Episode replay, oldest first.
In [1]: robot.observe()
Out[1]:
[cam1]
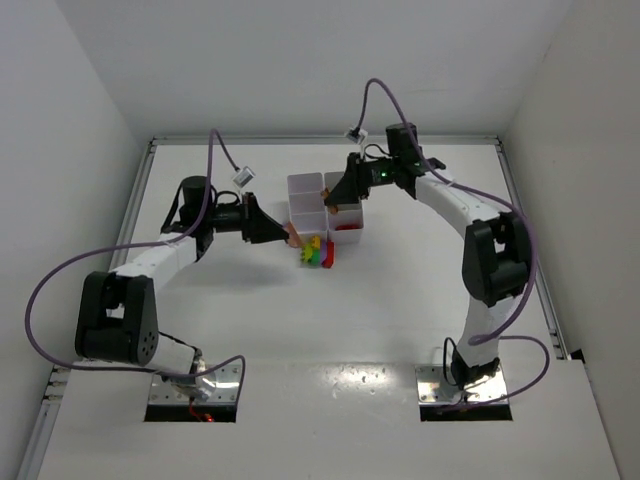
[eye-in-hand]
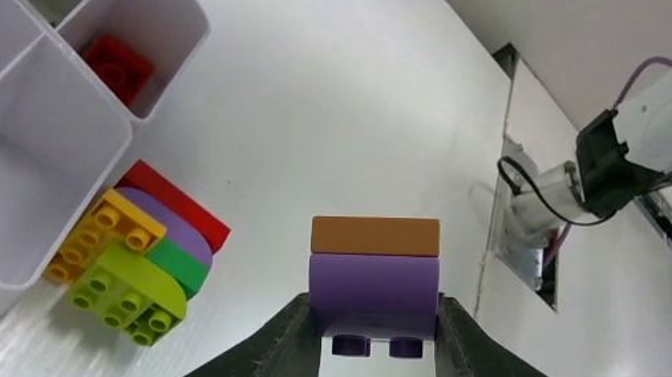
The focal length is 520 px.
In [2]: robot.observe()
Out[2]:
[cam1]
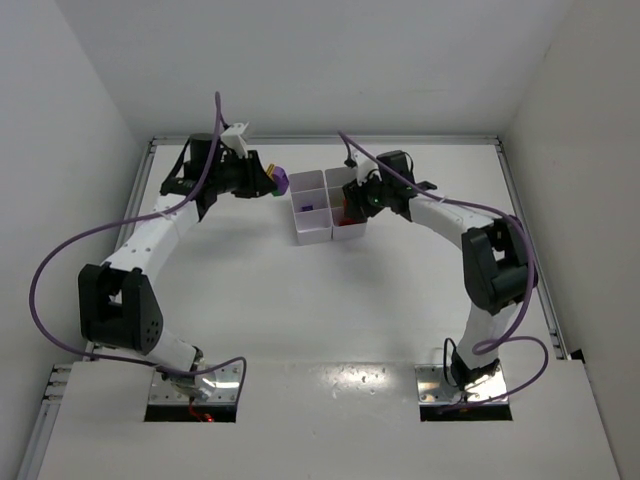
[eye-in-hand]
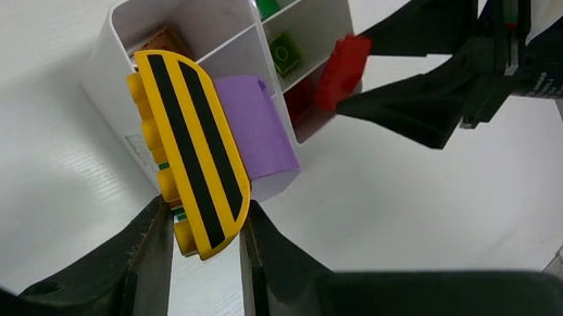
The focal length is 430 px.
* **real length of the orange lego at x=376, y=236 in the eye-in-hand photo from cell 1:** 0.032 m
